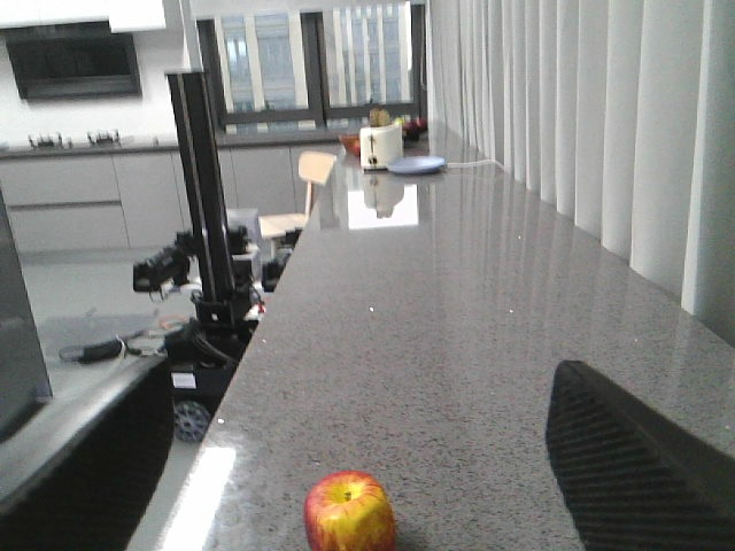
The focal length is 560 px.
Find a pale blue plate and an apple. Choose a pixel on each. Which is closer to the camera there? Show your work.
Pale blue plate: at (407, 165), depth ≈ 217.9 cm
Apple: at (348, 513), depth ≈ 41.6 cm
Compare the depths: 41.6 < 217.9
Closer: apple
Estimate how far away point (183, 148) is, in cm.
202.7
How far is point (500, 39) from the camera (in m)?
1.995
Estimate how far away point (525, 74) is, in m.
1.706
